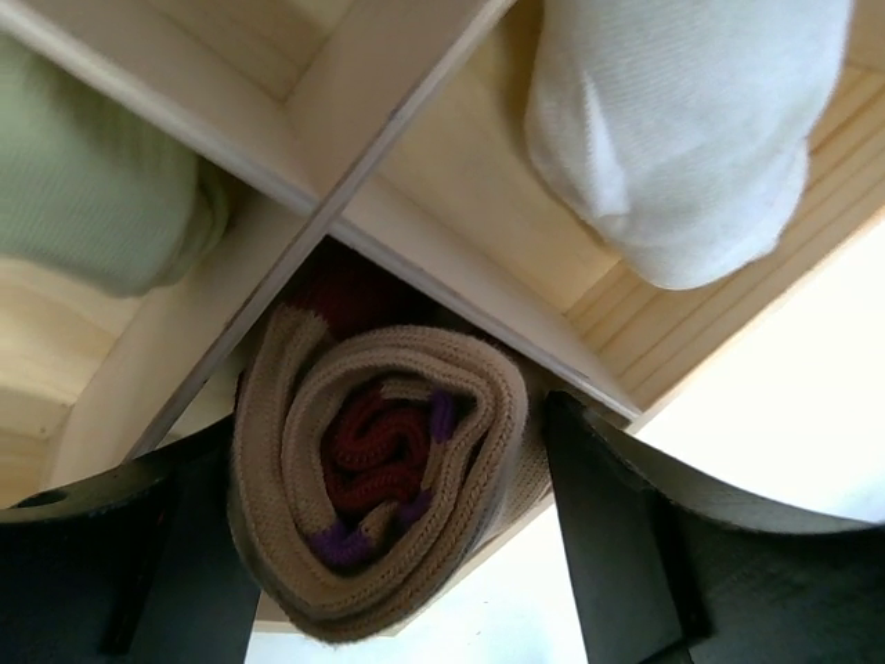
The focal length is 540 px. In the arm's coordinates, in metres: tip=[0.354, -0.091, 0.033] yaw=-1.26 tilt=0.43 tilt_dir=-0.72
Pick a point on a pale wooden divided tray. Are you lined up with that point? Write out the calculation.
Pale wooden divided tray: pixel (374, 83)
Spot straight below the gripper: (395, 350)
Offset right in the image ≈ -0.010 m
Offset up in the image ≈ 0.084 m
Image right, in the arm's axes = (cos(yaw), sin(yaw)) = (cos(-1.26), sin(-1.26)) = (0.306, -0.952)
Image up, in the arm's axes = (-sin(yaw), cos(yaw)) = (0.952, 0.306)
Move = offset right · image right + offset up · image up = -0.010 · (0.306, -0.952) + 0.084 · (0.952, 0.306) = (0.077, 0.035) m
New position = tip + move = (0.354, -0.091) + (0.077, 0.035) = (0.431, -0.056) m
Distance to move = √(0.077² + 0.035²) = 0.085 m
Lined up (within 0.02 m)? 0.085 ≥ 0.02, so no
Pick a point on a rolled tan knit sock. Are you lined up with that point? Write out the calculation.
Rolled tan knit sock: pixel (380, 505)
Spot straight below the gripper: (395, 350)
Offset right in the image ≈ -0.022 m
Offset up in the image ≈ 0.017 m (measured parallel to the ground, though from here the point appears below the landing spot)
Image right, in the arm's axes = (cos(yaw), sin(yaw)) = (cos(-1.26), sin(-1.26)) = (0.306, -0.952)
Image up, in the arm's axes = (-sin(yaw), cos(yaw)) = (0.952, 0.306)
Move = offset right · image right + offset up · image up = -0.022 · (0.306, -0.952) + 0.017 · (0.952, 0.306) = (0.009, 0.026) m
New position = tip + move = (0.354, -0.091) + (0.009, 0.026) = (0.363, -0.065) m
Distance to move = √(0.009² + 0.026²) = 0.028 m
Lined up (within 0.02 m)? 0.028 ≥ 0.02, so no
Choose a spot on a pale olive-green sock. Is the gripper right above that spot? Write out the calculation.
Pale olive-green sock: pixel (83, 180)
Spot straight below the gripper: (395, 350)
Offset right in the image ≈ -0.055 m
Offset up in the image ≈ 0.075 m
Image right, in the arm's axes = (cos(yaw), sin(yaw)) = (cos(-1.26), sin(-1.26)) = (0.306, -0.952)
Image up, in the arm's axes = (-sin(yaw), cos(yaw)) = (0.952, 0.306)
Move = offset right · image right + offset up · image up = -0.055 · (0.306, -0.952) + 0.075 · (0.952, 0.306) = (0.055, 0.075) m
New position = tip + move = (0.354, -0.091) + (0.055, 0.075) = (0.409, -0.016) m
Distance to move = √(0.055² + 0.075²) = 0.093 m
Lined up (within 0.02 m)? 0.093 ≥ 0.02, so no
